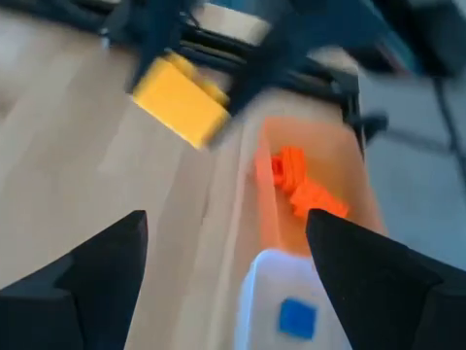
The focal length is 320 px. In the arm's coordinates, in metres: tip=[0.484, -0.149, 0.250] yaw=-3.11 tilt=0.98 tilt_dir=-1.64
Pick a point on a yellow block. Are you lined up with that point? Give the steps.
Yellow block: pixel (169, 95)
Where the gripper would land, going straight down: (173, 337)
Offset right in the picture ≈ -0.026 m
Offset up in the picture ≈ 0.047 m
Picture right, in the arm's axes = (cos(yaw), sin(yaw)) = (cos(-3.11), sin(-3.11)) = (-1.000, -0.032)
Picture up, in the arm's axes = (-sin(yaw), cos(yaw)) = (0.032, -1.000)
Move = offset right × picture right + offset up × picture up = -0.026 × (-1.000, -0.032) + 0.047 × (0.032, -1.000) = (0.028, -0.046) m
New position = tip + move = (0.484, -0.149) + (0.028, -0.046) = (0.512, -0.195) m
Length of the move = √(0.028² + (-0.046)²) = 0.054 m
Lined up (within 0.02 m)? 0.054 ≥ 0.02, so no
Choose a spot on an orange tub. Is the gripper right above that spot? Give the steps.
Orange tub: pixel (326, 140)
Where the gripper would land, going straight down: (173, 337)
Offset right in the picture ≈ 0.199 m
Offset up in the picture ≈ 0.249 m
Picture right, in the arm's axes = (cos(yaw), sin(yaw)) = (cos(-3.11), sin(-3.11)) = (-1.000, -0.032)
Picture up, in the arm's axes = (-sin(yaw), cos(yaw)) = (0.032, -1.000)
Move = offset right × picture right + offset up × picture up = 0.199 × (-1.000, -0.032) + 0.249 × (0.032, -1.000) = (-0.191, -0.255) m
New position = tip + move = (0.484, -0.149) + (-0.191, -0.255) = (0.293, -0.404) m
Length of the move = √((-0.191)² + (-0.255)²) = 0.319 m
Lined up (within 0.02 m)? 0.319 ≥ 0.02, so no
